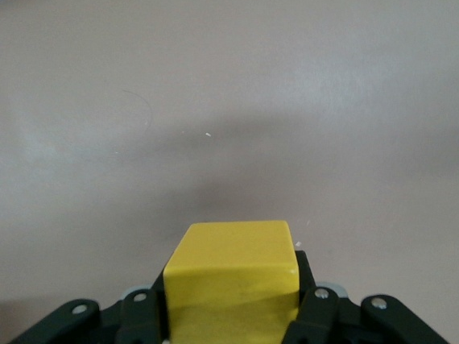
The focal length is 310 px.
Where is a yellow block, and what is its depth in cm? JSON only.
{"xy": [231, 271], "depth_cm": 11.9}
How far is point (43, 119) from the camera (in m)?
0.39
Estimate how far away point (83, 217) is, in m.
0.40
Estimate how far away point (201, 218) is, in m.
0.39
